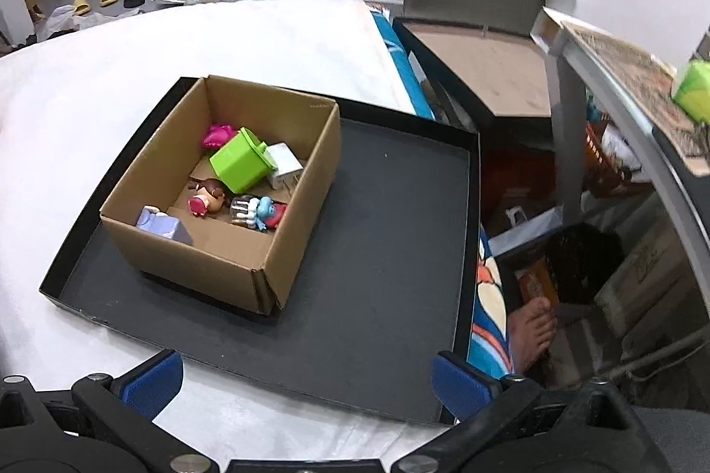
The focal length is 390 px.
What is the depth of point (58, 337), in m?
0.349
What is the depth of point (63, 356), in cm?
33.9
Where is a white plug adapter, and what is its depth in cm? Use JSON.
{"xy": [283, 159], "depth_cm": 42.1}
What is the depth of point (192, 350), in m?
0.353
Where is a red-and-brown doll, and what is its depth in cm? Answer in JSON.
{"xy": [206, 198], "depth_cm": 39.4}
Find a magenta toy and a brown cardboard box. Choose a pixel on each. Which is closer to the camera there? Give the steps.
Magenta toy: pixel (218, 134), depth ≈ 42.6 cm
Brown cardboard box: pixel (212, 266), depth ≈ 29.5 cm
Depths: 29.5 < 42.6
Closer to the camera: brown cardboard box
